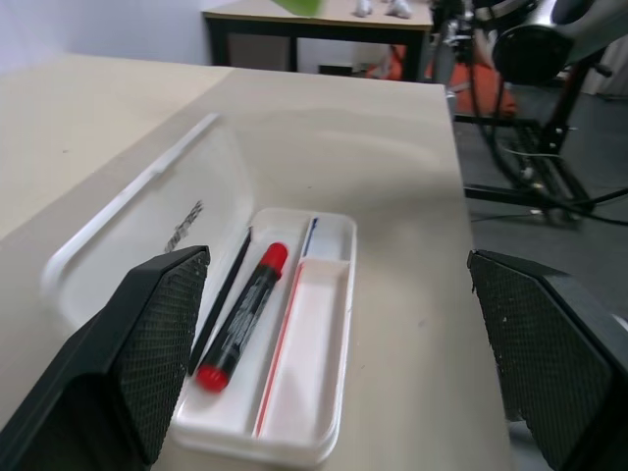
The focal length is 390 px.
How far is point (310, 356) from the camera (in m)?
0.239
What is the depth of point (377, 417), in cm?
21.4
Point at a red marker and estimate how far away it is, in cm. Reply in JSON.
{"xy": [217, 368], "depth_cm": 20.4}
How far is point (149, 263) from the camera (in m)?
0.082
